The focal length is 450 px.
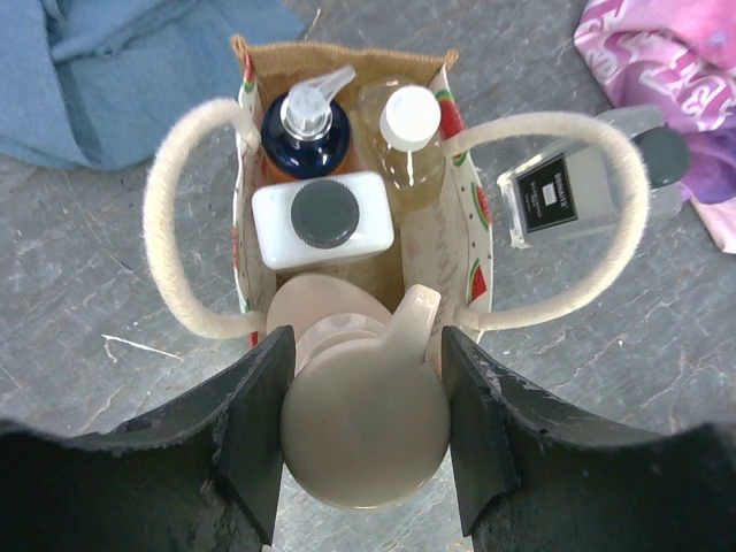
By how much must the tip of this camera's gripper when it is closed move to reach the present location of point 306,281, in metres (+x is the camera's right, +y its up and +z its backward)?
(-0.030, 0.016, -0.060)

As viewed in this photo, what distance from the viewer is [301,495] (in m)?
0.40

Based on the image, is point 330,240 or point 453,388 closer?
point 453,388

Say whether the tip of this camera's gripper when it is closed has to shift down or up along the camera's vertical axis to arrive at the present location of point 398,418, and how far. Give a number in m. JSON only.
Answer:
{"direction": "down", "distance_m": 0.020}

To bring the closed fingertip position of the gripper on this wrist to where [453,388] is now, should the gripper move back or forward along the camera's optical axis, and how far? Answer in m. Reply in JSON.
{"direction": "back", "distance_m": 0.032}

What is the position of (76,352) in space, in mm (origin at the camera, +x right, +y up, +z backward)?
(-250, -65, -372)

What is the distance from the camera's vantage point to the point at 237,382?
0.10 metres

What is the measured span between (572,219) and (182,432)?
1.050ft

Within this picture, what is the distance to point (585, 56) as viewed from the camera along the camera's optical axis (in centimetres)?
44.7

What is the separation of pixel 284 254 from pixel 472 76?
30.5 centimetres

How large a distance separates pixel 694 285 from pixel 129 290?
552 millimetres

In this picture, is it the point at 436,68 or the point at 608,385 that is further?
the point at 608,385

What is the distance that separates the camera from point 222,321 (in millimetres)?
198

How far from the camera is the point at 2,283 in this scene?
366 mm

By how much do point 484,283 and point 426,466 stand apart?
17.0 cm

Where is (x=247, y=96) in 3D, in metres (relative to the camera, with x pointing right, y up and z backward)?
(-0.075, 0.105, -0.262)

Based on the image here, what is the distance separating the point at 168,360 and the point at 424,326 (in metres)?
0.33

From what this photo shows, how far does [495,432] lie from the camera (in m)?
0.08

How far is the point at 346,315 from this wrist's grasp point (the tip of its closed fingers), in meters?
0.03

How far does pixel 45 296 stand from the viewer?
0.37 metres

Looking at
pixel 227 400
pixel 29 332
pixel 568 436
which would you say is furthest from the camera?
pixel 29 332

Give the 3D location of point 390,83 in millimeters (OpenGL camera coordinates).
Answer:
(9, 115, -267)

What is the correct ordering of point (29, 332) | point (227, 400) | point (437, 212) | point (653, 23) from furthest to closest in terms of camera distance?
point (653, 23)
point (29, 332)
point (437, 212)
point (227, 400)

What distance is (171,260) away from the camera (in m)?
0.15

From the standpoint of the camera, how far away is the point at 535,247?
1.446 feet

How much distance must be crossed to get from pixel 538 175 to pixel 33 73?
0.38 meters

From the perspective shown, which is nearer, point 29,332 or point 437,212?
point 437,212
